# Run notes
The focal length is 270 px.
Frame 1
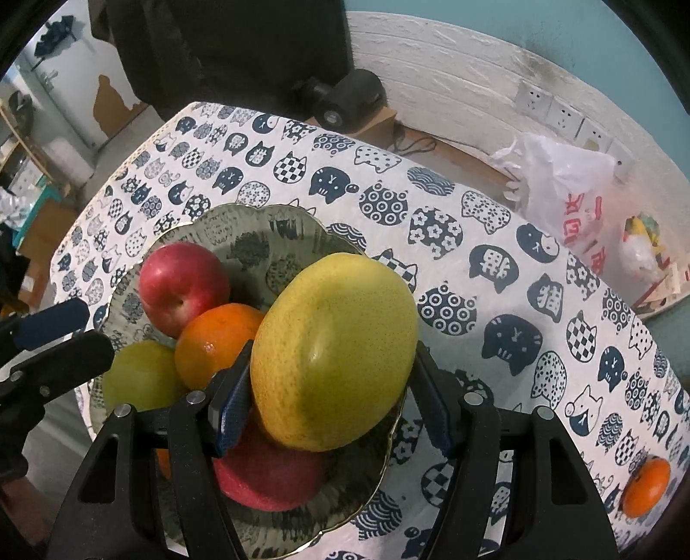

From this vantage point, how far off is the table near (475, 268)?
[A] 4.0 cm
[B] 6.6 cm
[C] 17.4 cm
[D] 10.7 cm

[C]

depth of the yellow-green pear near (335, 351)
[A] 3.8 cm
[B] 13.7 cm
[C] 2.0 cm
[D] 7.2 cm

[D]

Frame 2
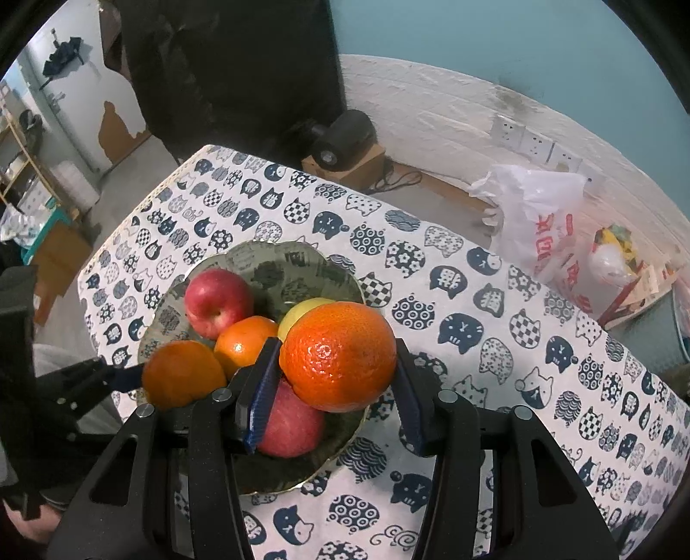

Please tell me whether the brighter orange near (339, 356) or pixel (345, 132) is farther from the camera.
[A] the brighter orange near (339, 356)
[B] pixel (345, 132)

[B]

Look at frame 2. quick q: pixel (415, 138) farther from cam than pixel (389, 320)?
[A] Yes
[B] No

[A]

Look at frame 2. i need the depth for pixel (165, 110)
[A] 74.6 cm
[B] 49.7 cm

[B]

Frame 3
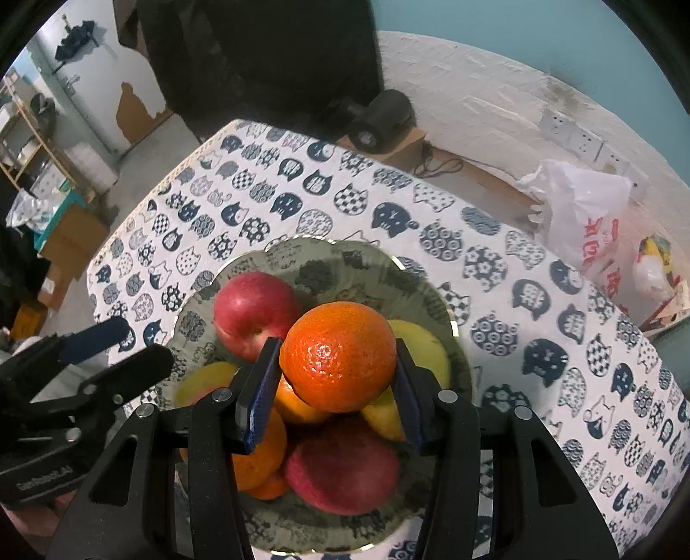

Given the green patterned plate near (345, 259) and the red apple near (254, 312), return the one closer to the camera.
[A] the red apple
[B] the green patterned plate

[A]

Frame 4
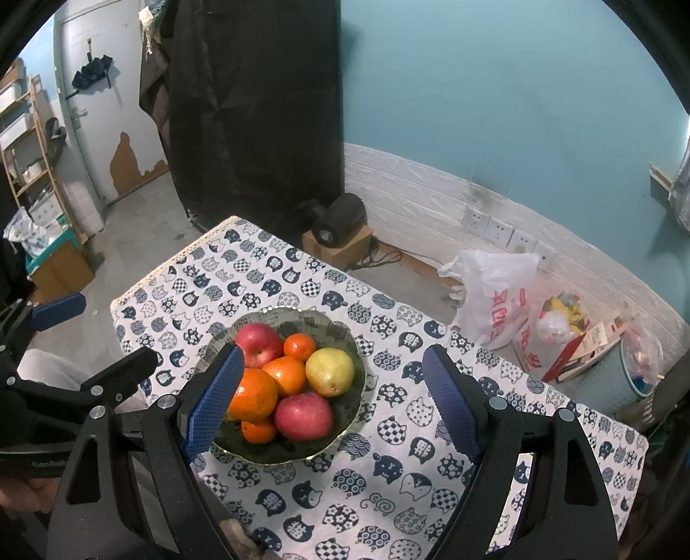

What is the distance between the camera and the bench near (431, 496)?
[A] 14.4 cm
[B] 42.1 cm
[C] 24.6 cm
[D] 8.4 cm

[C]

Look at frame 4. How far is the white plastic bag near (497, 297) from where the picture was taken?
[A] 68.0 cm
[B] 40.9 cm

[A]

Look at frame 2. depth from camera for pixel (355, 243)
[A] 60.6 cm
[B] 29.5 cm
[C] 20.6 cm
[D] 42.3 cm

[B]

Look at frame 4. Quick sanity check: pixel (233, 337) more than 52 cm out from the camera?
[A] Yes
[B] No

[B]

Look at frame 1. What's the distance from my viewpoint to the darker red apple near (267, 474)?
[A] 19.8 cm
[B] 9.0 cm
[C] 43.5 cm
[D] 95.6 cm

[B]

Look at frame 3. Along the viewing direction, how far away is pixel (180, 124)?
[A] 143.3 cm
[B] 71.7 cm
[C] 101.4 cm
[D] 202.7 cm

[A]

